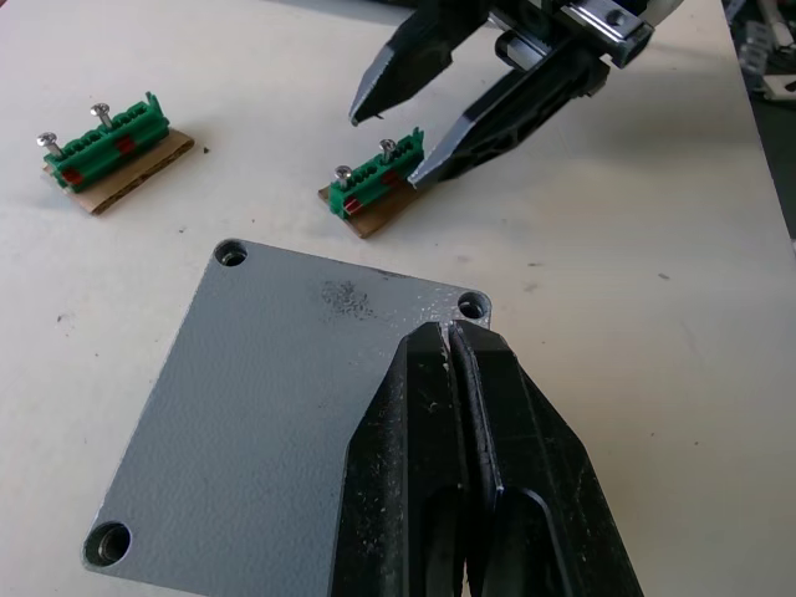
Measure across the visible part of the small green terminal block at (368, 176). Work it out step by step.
True size ≈ 4.5 cm
Opposite edges: (329, 200), (422, 146)
Size in the image = √((422 − 329)² + (200 − 146)²) = 108 px
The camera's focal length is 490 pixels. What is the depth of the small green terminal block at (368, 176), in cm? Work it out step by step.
Depth = focal length × true size ÷ size in the image = 490 × 4.5 ÷ 108 = 20.4 cm
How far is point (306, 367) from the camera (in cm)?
10.7
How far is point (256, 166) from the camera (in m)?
0.21
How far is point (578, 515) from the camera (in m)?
0.06
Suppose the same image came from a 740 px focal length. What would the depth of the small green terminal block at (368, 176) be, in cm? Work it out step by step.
Depth = focal length × true size ÷ size in the image = 740 × 4.5 ÷ 108 = 30.8 cm
